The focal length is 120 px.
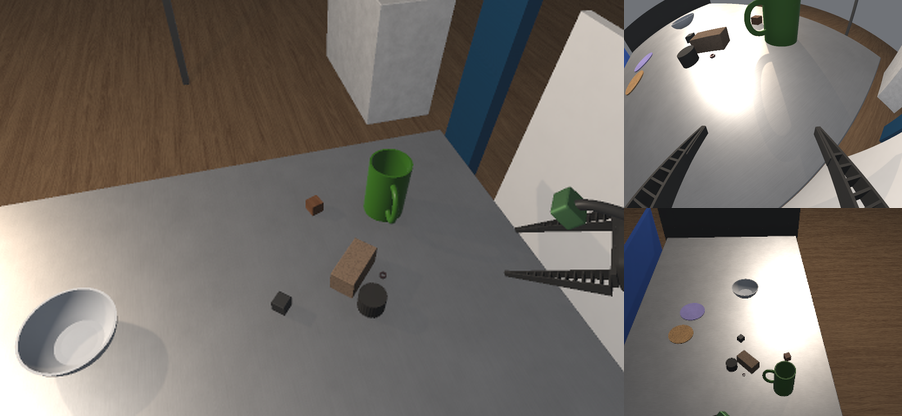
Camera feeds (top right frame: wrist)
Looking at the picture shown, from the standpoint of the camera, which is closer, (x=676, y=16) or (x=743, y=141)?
(x=743, y=141)

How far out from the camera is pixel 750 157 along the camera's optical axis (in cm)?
11.2

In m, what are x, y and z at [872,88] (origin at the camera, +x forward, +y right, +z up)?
(1.217, 1.515, 0.226)

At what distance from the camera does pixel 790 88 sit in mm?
151

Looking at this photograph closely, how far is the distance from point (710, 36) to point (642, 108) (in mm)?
200

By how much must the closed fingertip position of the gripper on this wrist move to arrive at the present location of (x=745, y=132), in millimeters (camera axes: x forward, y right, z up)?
(37, -15, -10)

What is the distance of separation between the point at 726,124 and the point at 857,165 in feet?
1.849

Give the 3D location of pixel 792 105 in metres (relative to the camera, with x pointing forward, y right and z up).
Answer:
(0.138, 0.034, -0.002)

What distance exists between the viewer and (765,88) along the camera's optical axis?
154 millimetres

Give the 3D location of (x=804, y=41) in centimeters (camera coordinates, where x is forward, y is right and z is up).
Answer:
(21.2, 7.9, 12.4)

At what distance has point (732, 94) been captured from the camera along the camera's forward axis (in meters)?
0.154

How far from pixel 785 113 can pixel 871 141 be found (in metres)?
1.372

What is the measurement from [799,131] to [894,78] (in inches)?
64.45

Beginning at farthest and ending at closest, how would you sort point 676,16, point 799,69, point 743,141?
point 676,16 → point 799,69 → point 743,141

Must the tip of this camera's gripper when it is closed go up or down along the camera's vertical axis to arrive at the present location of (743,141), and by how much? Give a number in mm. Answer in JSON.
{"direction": "down", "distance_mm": 18}

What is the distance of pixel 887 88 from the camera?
0.945 metres

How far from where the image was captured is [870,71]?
0.521 feet

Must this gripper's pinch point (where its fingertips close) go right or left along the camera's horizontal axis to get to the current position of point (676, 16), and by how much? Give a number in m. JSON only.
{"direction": "left", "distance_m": 0.687}

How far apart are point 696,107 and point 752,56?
119 millimetres

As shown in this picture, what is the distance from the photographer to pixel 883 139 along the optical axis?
30.78 inches

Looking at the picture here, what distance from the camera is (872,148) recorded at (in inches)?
13.76

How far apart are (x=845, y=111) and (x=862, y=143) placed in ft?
4.017

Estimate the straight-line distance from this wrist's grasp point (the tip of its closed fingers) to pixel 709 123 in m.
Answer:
0.077

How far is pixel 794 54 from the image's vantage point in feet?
0.619

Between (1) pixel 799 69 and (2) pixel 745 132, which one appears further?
(1) pixel 799 69

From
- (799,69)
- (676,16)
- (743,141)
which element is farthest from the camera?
(676,16)
